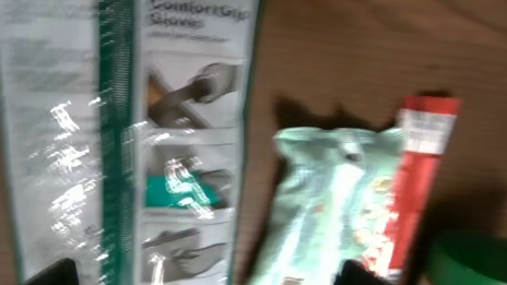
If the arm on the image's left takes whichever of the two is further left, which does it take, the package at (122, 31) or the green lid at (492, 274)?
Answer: the package
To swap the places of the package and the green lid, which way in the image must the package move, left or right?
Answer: right
